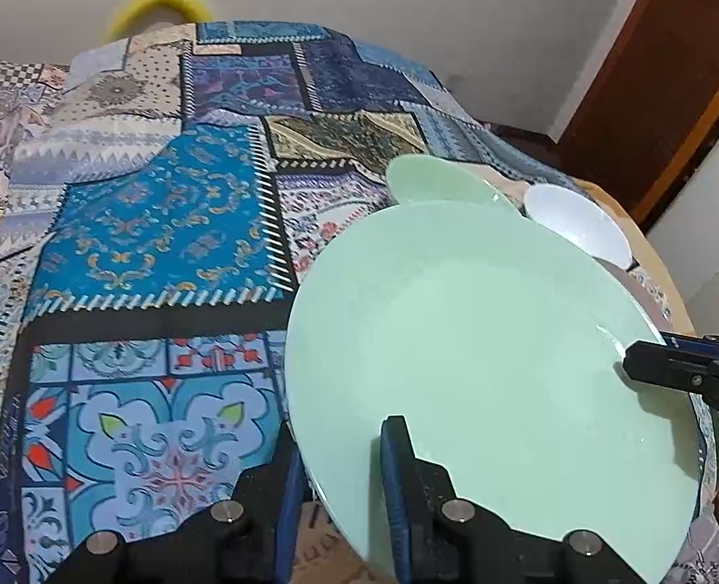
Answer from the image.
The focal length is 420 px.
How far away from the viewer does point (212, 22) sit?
66.8 centimeters

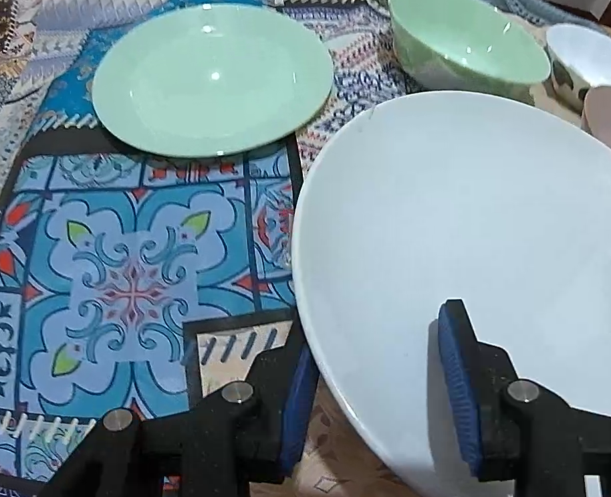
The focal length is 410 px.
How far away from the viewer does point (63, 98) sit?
26.3 centimeters

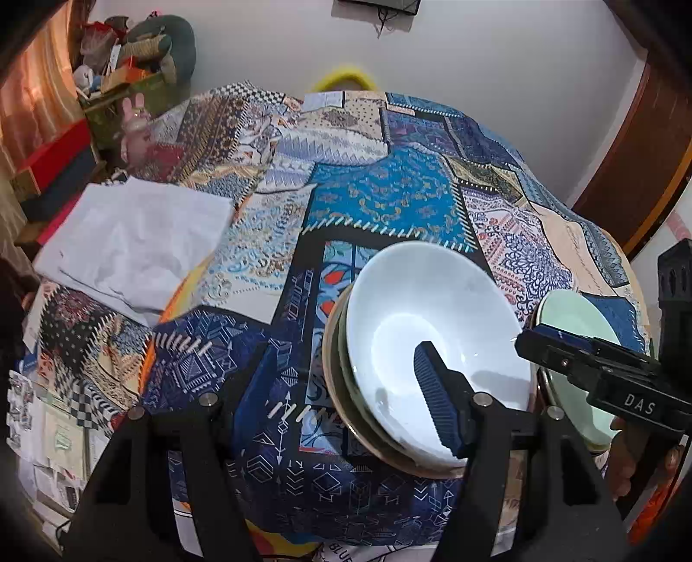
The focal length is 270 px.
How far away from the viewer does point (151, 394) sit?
16.7 centimeters

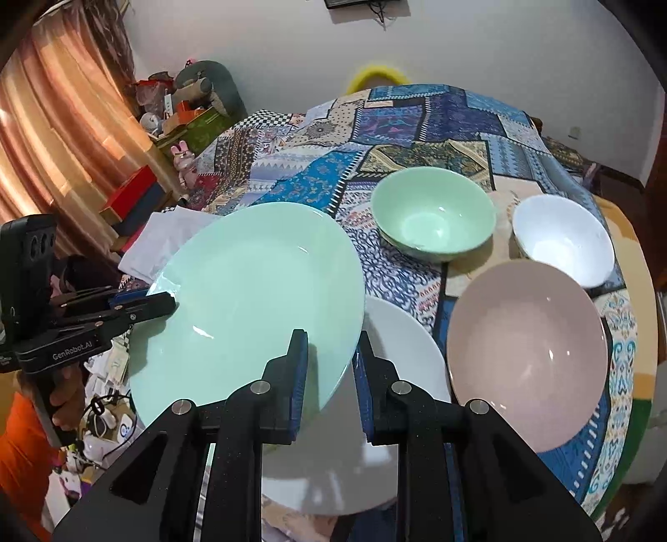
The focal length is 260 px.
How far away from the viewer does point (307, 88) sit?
125.9 centimeters

